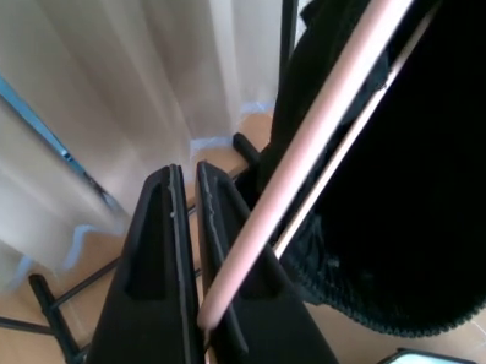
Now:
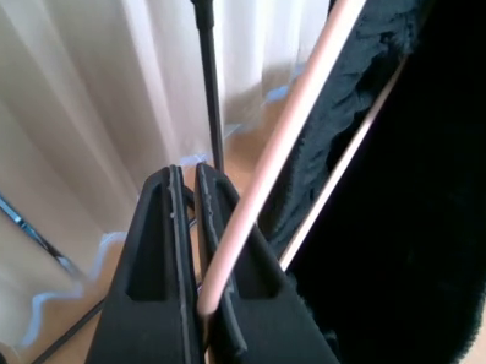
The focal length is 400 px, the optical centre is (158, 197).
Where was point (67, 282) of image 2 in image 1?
[110, 218]
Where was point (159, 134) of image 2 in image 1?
[220, 74]
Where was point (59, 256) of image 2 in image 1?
[104, 193]
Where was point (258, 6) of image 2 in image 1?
out of view
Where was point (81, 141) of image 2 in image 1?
[134, 76]
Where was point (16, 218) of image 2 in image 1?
[62, 152]
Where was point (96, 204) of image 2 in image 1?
[144, 142]
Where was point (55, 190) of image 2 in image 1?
[103, 125]
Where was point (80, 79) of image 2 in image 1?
[139, 5]
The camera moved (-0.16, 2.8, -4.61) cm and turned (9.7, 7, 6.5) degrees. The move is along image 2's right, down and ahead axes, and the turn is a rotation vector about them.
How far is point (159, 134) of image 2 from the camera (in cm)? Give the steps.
In image 1: (220, 74)
Lens distortion: small
Corrected for the turn = (220, 74) rotated by (-9.7, -7, -6.5) degrees = (159, 143)
Parallax in y = 143 − 134 = 9 px, too small to triangulate
Estimated depth ≈ 106.9 cm
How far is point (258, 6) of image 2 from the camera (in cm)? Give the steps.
In image 1: out of view, so can't triangulate
Estimated depth ≈ 101.4 cm
